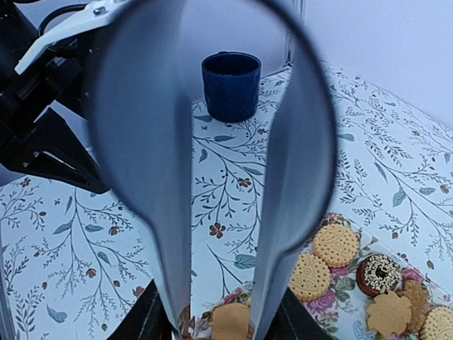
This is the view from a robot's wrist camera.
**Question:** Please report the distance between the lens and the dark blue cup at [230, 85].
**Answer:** 39.3 cm

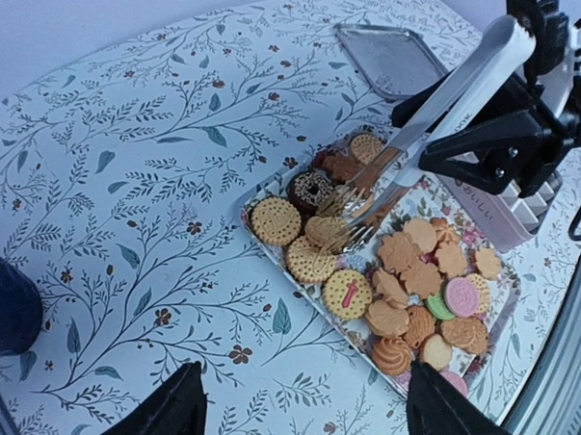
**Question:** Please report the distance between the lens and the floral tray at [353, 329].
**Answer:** 29.3 cm

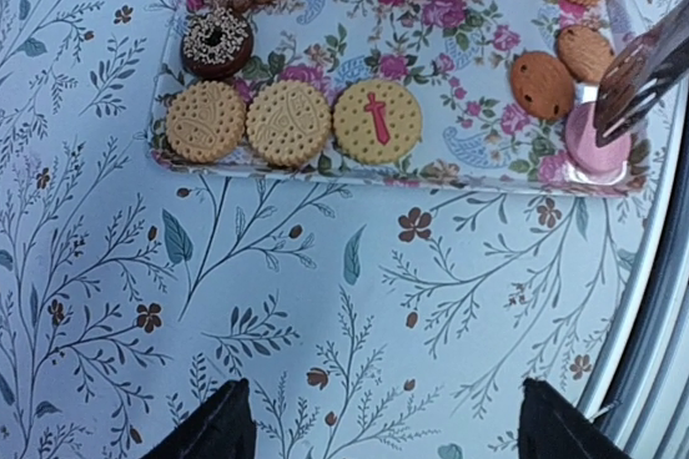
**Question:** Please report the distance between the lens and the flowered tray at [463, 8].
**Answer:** 24.7 cm

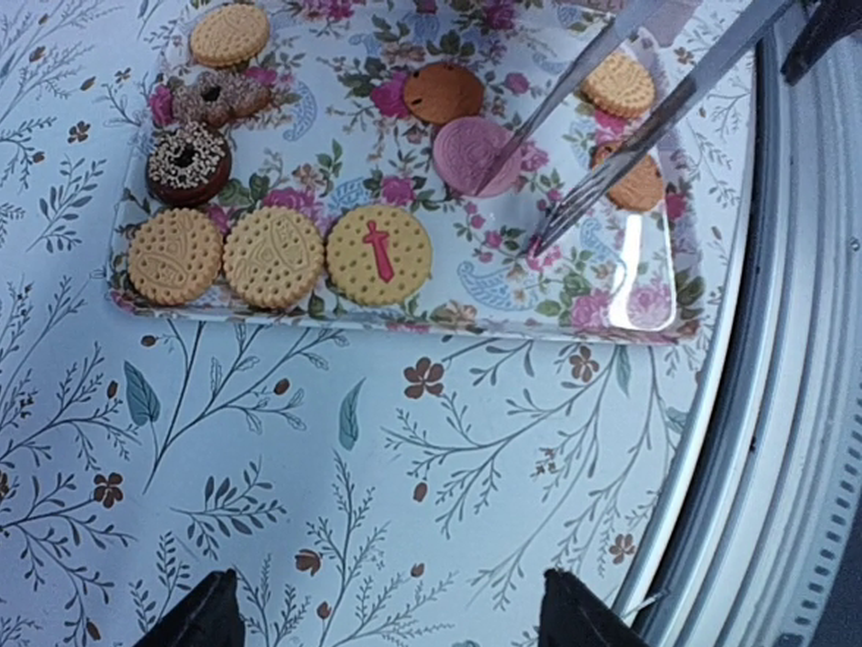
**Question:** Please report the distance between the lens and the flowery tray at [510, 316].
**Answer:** 22.7 cm

